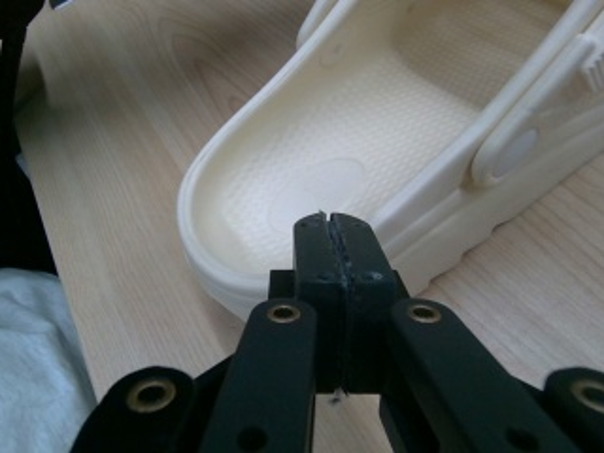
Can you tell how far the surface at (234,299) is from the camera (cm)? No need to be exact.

Roughly 12 cm.

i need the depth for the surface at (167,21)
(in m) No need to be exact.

Estimated at 0.29 m.

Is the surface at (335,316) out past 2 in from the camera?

yep

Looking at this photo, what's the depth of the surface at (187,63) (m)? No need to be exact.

It's about 0.26 m away.

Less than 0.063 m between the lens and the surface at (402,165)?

nope

